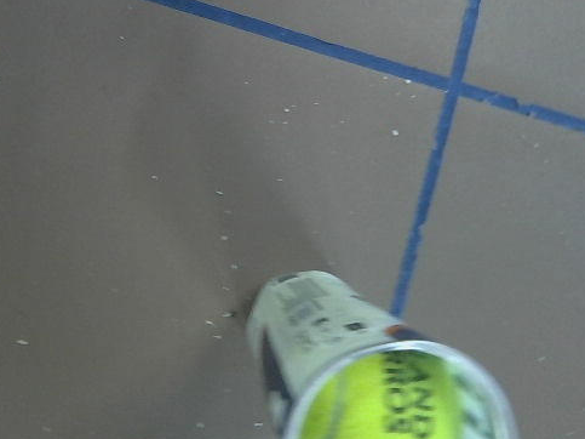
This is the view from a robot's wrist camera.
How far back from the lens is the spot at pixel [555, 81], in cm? 41.4 cm
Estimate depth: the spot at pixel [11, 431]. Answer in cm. 37.5 cm
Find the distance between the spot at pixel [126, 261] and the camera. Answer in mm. 380 mm
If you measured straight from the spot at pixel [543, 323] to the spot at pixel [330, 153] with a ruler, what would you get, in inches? 7.8 in
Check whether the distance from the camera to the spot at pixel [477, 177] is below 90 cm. yes
